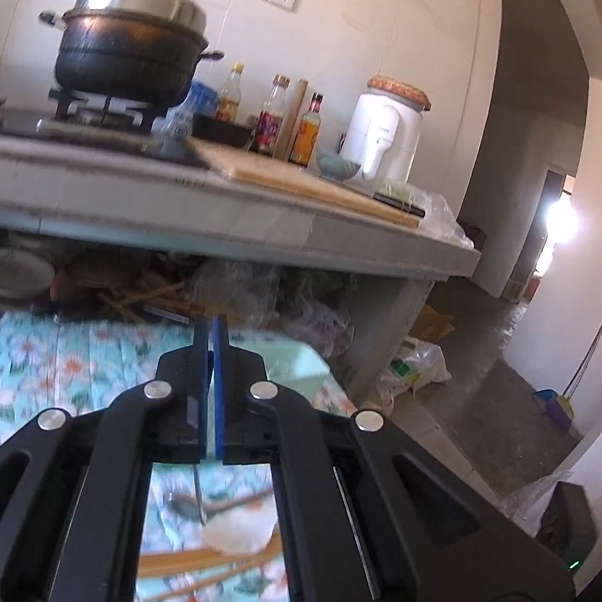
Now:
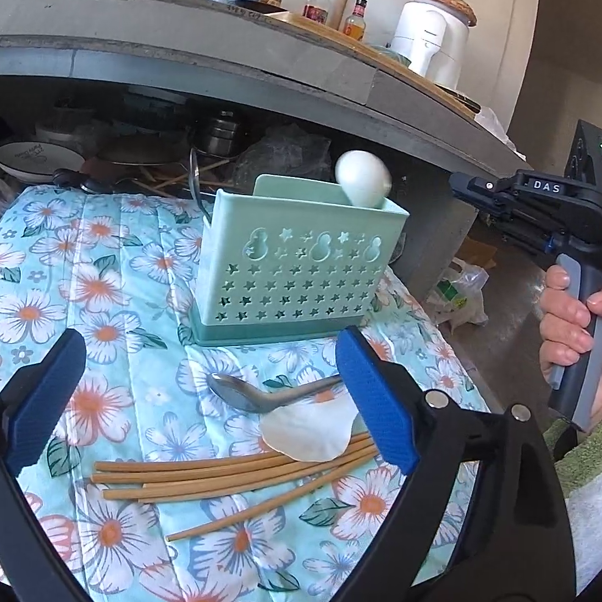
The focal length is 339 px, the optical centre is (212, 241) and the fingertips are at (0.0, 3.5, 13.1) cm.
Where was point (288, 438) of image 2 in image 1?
[223, 538]
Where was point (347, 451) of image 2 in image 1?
[268, 545]
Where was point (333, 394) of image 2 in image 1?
[262, 503]
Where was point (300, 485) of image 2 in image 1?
[234, 567]
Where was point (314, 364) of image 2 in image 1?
[247, 480]
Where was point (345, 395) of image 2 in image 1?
[270, 503]
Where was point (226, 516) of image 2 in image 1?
[180, 587]
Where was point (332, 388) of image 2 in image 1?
[261, 498]
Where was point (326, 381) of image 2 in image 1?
[257, 492]
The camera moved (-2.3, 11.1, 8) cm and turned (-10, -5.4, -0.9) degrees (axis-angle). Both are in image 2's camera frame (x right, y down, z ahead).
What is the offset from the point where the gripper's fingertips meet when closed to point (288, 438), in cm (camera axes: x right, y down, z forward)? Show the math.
Same point in image 1: (223, 538)
Lens distortion: too large to triangulate
Depth ≈ 21.7 cm
Right of the camera ≈ 5.7 cm
Down from the camera ≈ 14.7 cm
Offset = (right, down, depth) − fingertips = (5.7, 14.7, 21.7) − (0.0, 3.5, 13.1) = (5.7, 11.2, 8.6) cm
If I closed now, would that point be between the fingertips? no
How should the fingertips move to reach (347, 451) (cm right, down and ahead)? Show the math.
Same point in image 1: (268, 545)
Lens distortion: too large to triangulate
Depth ≈ 21.1 cm
Right of the camera ≈ 10.5 cm
Down from the camera ≈ 16.3 cm
Offset = (right, down, depth) − fingertips = (10.5, 16.3, 21.1) − (0.0, 3.5, 13.1) = (10.5, 12.8, 8.0) cm
If I closed now, would that point be between the fingertips? no
